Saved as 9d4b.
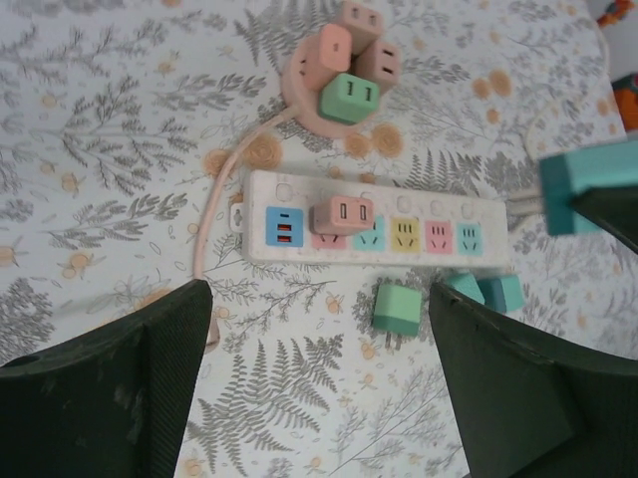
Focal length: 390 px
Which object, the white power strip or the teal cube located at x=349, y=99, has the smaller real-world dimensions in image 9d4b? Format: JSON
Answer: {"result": "teal cube"}
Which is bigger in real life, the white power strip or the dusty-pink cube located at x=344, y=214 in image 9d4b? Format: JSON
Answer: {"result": "white power strip"}
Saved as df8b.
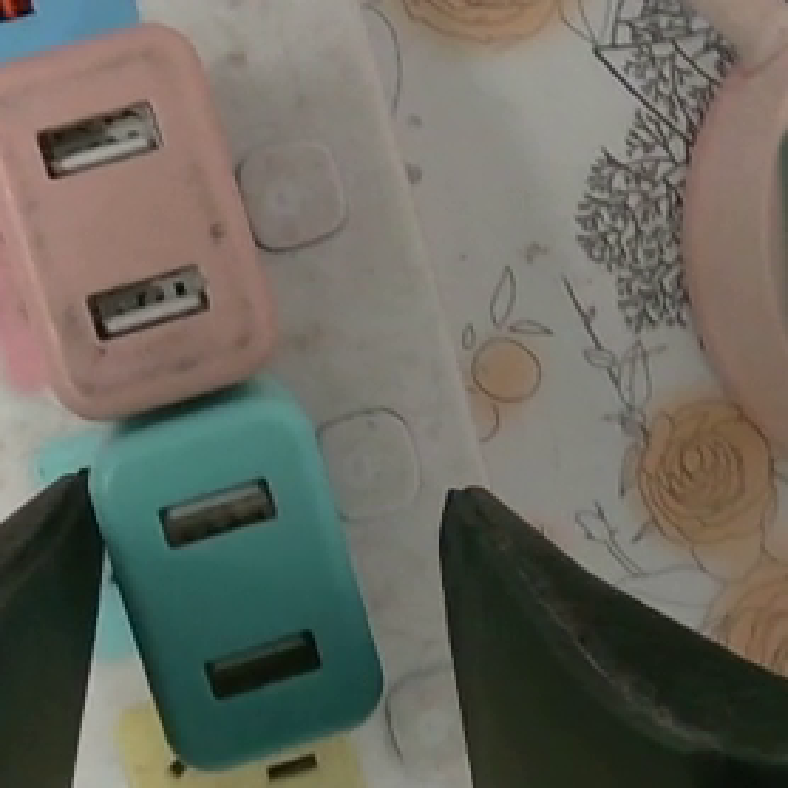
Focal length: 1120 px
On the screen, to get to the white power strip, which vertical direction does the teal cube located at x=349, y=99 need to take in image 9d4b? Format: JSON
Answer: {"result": "down"}
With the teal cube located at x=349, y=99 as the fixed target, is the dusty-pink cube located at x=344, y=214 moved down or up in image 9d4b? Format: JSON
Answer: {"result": "up"}
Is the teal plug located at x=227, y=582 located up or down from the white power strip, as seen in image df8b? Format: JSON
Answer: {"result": "down"}
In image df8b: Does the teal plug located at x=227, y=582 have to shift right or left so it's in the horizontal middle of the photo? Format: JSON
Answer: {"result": "right"}
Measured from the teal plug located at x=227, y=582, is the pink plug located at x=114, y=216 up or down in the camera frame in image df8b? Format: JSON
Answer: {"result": "up"}
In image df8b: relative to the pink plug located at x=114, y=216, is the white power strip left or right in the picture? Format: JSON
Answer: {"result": "right"}
